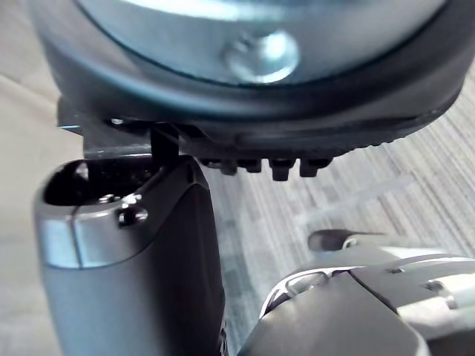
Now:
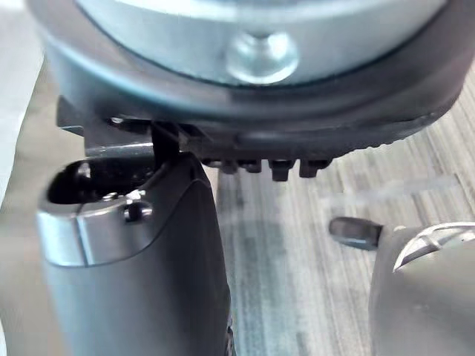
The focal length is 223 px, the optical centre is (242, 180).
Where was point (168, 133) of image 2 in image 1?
on the gripper
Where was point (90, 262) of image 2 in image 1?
moved
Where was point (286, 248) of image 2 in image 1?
[271, 273]
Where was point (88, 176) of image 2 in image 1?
on the gripper
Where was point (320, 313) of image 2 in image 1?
hidden
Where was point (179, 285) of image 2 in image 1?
on the gripper
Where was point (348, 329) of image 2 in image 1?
hidden
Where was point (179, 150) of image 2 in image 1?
on the gripper
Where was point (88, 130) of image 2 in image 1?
on the gripper
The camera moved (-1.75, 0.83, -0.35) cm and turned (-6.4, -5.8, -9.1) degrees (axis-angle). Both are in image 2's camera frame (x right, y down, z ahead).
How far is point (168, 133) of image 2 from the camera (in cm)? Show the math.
In image 1: it moves with the camera, so can't triangulate
Depth ≈ 6.2 cm
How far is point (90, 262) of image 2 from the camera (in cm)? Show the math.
In image 1: it moved, so can't triangulate
Depth ≈ 4.5 cm
